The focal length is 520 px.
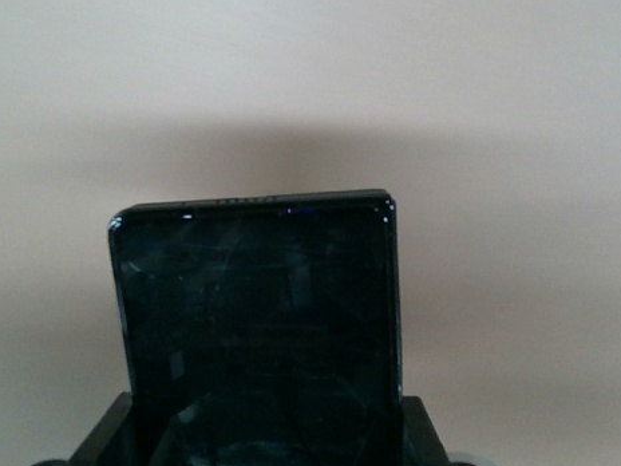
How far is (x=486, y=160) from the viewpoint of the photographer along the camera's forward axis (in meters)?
0.252

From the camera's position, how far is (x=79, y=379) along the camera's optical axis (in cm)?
26.8

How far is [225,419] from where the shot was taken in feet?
0.448

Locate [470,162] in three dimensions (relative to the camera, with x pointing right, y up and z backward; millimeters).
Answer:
(77, 34, -252)

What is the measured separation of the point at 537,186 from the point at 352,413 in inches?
6.90

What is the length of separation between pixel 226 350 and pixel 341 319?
0.030 metres

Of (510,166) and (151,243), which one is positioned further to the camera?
(510,166)

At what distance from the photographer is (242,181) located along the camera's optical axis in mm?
244

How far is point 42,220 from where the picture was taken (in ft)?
0.789

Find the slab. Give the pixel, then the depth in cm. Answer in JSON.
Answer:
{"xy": [258, 332], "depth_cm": 13.1}

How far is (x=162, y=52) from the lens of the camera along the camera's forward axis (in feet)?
0.731

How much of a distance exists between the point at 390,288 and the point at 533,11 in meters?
0.174

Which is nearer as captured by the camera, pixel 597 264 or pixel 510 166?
pixel 510 166

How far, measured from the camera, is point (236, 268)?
0.420ft

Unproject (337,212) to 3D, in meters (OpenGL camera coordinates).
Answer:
(0.006, 0.005, -0.124)

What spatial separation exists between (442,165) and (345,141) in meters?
0.049

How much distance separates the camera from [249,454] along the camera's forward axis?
138 mm

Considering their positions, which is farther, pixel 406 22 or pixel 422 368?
pixel 422 368
